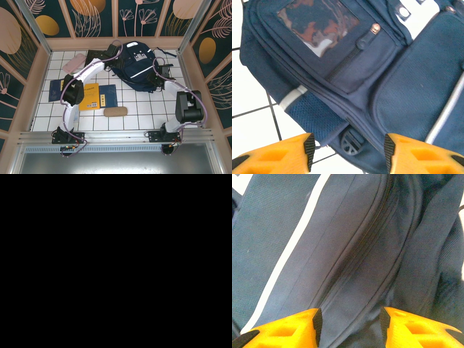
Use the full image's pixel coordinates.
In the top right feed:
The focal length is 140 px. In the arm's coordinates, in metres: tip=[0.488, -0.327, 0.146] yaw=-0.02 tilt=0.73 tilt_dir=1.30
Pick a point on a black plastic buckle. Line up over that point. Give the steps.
Black plastic buckle: pixel (349, 143)
Going straight down, the gripper lands at: (332, 131)
Error right in the picture ≈ 0.022 m
Error up in the picture ≈ -0.015 m
Picture right, in the arm's axes = (cos(yaw), sin(yaw)) = (cos(-0.02), sin(-0.02)) = (1.000, -0.020)
Picture up, in the arm's axes = (-sin(yaw), cos(yaw)) = (0.020, 1.000)
Move = error right × picture right + error up × picture up = 0.022 × (1.000, -0.020) + (-0.015) × (0.020, 1.000) = (0.022, -0.015) m
New position = tip + move = (0.488, -0.327) + (0.022, -0.015) = (0.510, -0.342) m
Length of the move = √(0.022² + (-0.015)²) = 0.027 m
Already lined up (within 0.02 m)? 0.027 ≥ 0.02, so no
